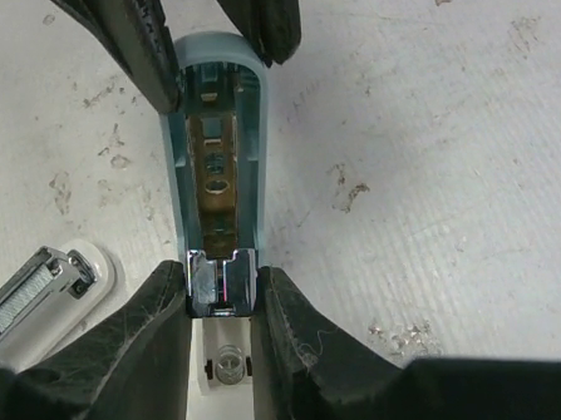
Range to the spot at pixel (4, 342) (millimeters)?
213
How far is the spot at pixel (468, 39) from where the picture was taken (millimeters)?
237
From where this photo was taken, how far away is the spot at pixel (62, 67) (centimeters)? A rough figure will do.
27
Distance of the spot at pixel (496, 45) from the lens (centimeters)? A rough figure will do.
23
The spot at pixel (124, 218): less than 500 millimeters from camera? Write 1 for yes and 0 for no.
1
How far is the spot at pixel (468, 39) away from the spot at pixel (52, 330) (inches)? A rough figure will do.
9
